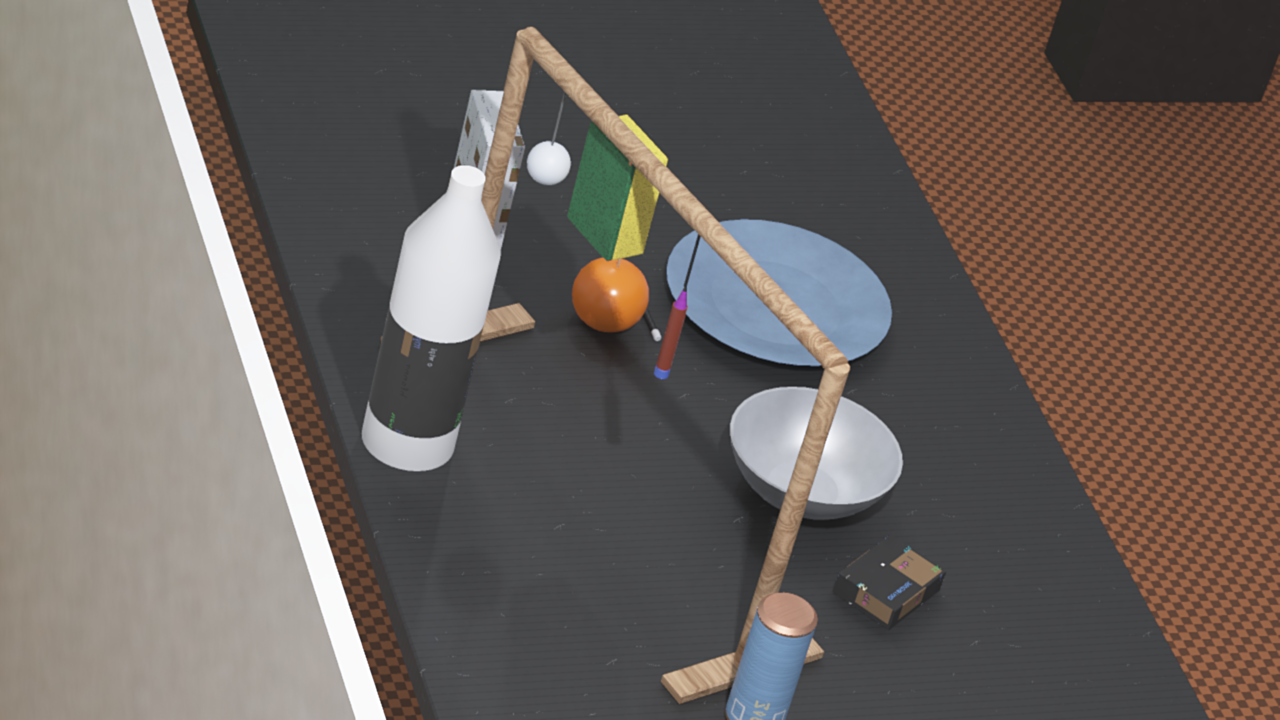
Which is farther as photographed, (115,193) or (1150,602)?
(1150,602)

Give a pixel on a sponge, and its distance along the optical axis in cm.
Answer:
(613,196), 339.4 cm

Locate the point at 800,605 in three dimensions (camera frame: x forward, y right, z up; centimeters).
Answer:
(326.8, 13.9, -21.2)

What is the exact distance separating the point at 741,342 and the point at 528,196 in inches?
11.68

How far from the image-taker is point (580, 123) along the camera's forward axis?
400.0cm

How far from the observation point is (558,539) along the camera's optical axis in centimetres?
347.4

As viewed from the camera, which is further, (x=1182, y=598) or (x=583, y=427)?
(x=1182, y=598)

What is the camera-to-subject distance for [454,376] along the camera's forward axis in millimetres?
3445

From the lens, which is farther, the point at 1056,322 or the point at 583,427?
the point at 1056,322

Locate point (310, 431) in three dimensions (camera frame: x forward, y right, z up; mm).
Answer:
(4546, -397, -86)

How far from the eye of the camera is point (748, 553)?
351.6cm

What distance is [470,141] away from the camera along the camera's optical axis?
3700mm

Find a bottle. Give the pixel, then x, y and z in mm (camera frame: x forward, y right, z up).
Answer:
(433, 329), at (3402, -186, 27)

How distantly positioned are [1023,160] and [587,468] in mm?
1904

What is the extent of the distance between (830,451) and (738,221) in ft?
1.15

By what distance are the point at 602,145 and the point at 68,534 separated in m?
0.61

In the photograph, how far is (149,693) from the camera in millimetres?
3168

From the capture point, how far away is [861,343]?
12.397 ft

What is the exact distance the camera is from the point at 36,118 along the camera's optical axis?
11.680 feet
